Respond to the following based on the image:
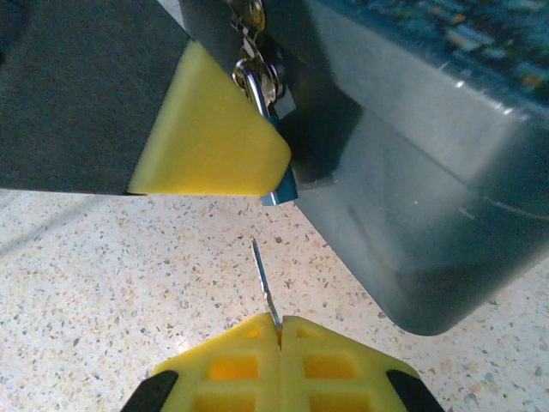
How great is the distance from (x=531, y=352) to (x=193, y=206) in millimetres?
178

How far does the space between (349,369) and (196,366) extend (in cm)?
3.1

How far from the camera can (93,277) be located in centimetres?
21.6

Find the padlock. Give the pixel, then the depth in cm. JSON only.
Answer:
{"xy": [282, 191], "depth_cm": 10.6}

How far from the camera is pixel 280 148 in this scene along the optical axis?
0.10 meters

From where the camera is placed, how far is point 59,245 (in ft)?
0.79

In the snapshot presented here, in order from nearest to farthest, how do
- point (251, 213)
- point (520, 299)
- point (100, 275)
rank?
point (520, 299)
point (251, 213)
point (100, 275)

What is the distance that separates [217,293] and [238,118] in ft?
0.39

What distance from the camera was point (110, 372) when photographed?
0.598 ft

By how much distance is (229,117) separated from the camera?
8.0cm

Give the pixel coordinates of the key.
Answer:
(262, 275)

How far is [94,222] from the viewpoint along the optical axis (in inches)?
9.35

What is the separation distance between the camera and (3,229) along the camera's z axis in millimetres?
275

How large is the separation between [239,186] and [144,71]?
0.04 m

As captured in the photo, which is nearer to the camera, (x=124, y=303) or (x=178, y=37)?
(x=178, y=37)

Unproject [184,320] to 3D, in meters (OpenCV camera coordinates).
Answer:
(-0.049, 0.059, 0.179)

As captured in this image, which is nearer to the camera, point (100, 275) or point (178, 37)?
point (178, 37)

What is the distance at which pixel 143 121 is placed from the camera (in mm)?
68

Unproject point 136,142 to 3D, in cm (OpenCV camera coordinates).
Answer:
(-2.9, -1.4, 6.9)
